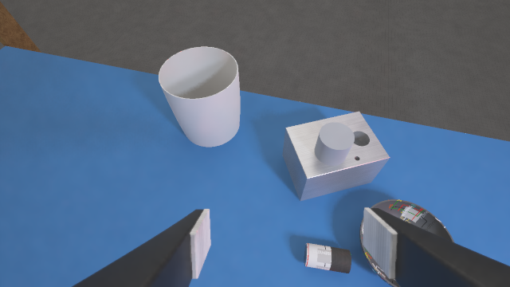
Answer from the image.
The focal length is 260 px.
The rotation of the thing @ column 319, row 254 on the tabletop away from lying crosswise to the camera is 9°.
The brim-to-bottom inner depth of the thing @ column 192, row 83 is 11.0cm.
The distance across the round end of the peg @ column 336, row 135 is 4.0cm.
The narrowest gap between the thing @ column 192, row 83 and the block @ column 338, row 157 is 8.0cm.
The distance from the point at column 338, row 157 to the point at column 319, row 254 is 11.3cm.
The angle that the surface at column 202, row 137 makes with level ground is 85°.
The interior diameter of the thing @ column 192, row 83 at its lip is 10.5cm.
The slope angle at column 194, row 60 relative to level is 89°.
